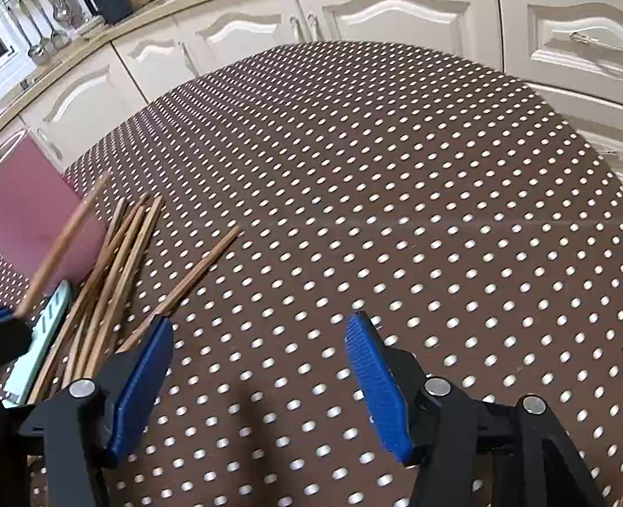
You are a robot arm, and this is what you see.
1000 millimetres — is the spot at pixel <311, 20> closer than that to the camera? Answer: yes
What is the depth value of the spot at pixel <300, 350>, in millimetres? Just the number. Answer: 153
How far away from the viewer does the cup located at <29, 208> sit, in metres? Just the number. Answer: 0.173
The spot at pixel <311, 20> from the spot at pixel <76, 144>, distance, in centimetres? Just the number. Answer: 86.3
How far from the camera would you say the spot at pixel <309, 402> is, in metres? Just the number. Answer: 0.138
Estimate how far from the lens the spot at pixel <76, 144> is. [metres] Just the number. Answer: 0.945
